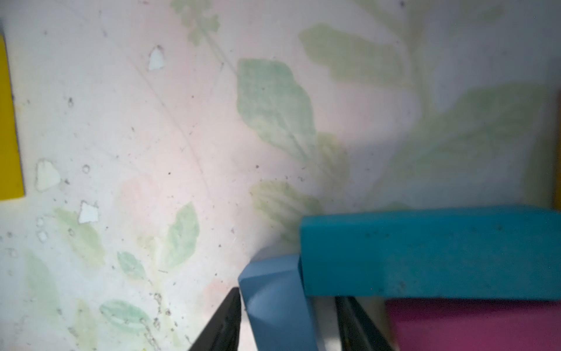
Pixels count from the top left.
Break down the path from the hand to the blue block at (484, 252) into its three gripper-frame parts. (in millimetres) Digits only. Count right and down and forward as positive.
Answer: 71, -35, -10
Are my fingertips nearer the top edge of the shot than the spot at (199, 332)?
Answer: yes
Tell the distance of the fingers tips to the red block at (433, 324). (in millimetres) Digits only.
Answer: 62
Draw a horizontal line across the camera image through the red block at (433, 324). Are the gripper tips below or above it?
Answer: above
